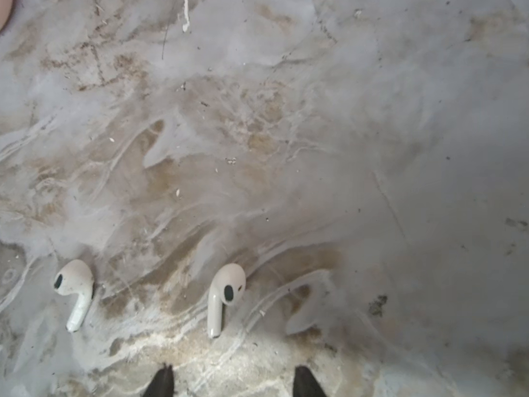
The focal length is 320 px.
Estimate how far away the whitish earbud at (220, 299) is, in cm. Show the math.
Real span ≈ 3.0 cm
Opposite edges: (207, 327), (238, 264)
Span in pixels = sqrt((238 - 207)^2 + (327 - 264)^2) = 70 px
Distance = focal length * real span / span in pixels = 320 * 3.0 / 70 = 13.7 cm
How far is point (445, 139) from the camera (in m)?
0.127
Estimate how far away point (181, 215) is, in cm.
14.8
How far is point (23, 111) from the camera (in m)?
0.163
